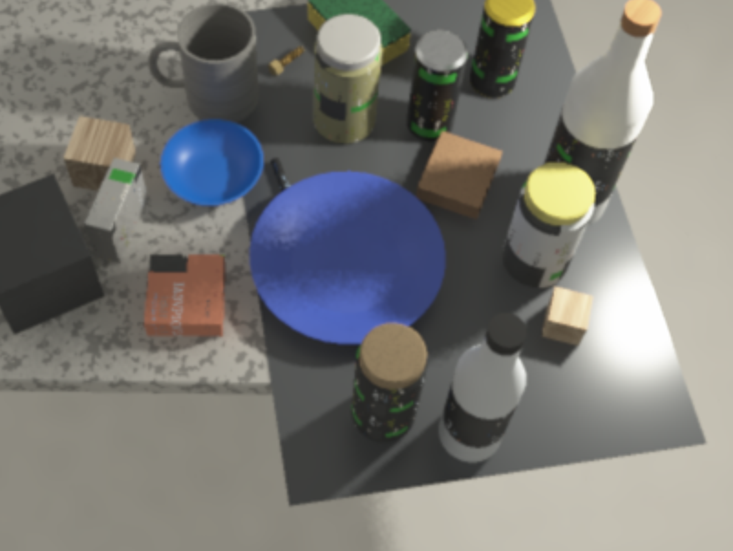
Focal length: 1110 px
### How much distance lies between the box seen at (x=31, y=253) and the jar seen at (x=547, y=224), point to point?
19.4 in

### dist point (x=44, y=264) to point (x=602, y=66)?
21.7 in

### Less than 80 in from the camera: is that where point (x=64, y=204) is?
Yes

### How much distance separates the camera from point (x=26, y=147)?
47.9 in

### From this vantage point, how far off is the jar seen at (x=547, y=224)?
41.6 in

### how far away is the box seen at (x=31, y=253) from the camera in this shot
41.5 in

### point (x=602, y=66) further from lens than point (x=434, y=193)
No

